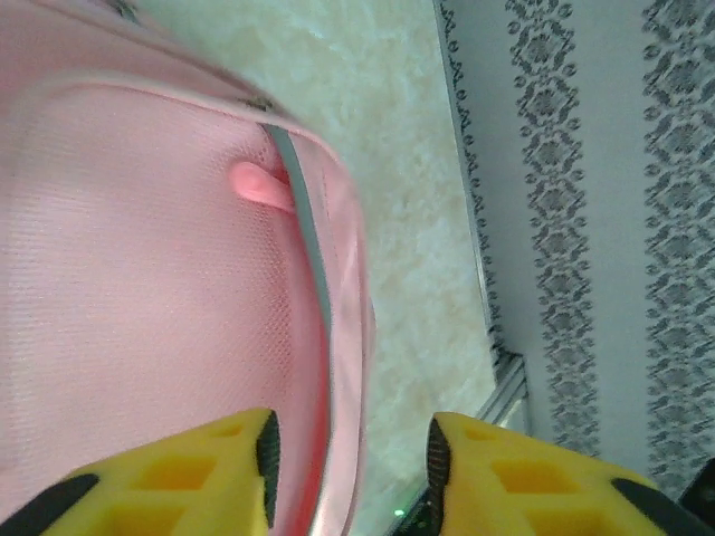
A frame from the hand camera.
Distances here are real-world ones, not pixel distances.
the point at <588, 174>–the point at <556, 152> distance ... 0.045m.
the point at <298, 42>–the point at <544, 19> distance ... 0.305m.
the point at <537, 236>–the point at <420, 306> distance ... 0.222m.
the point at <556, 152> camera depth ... 0.529m.
